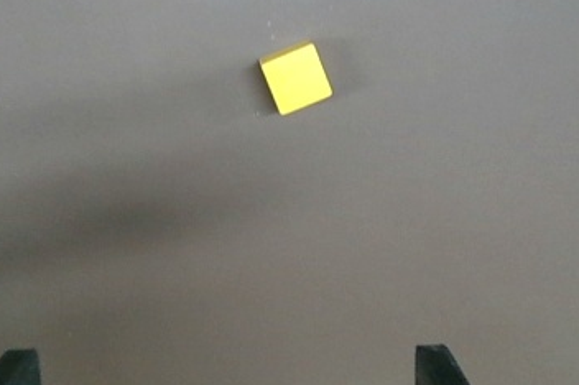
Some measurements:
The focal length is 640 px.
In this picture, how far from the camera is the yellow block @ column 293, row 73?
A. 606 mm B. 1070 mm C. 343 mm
A. 606 mm
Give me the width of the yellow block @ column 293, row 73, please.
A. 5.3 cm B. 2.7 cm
A. 5.3 cm
